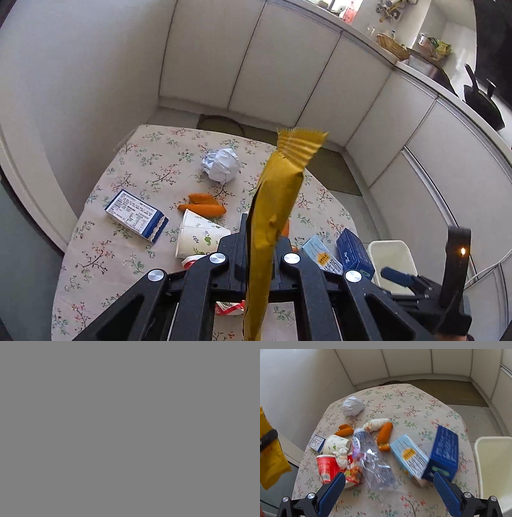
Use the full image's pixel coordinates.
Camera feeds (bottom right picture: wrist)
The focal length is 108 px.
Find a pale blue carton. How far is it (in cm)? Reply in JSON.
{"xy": [409, 456], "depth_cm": 22.5}
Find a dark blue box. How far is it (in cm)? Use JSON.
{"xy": [444, 456], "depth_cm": 16.5}
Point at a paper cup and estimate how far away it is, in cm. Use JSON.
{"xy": [335, 446], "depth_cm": 28.8}
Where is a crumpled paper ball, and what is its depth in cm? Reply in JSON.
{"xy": [352, 405], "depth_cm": 33.6}
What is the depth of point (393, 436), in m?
0.300
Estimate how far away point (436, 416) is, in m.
0.301
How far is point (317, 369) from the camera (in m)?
0.503
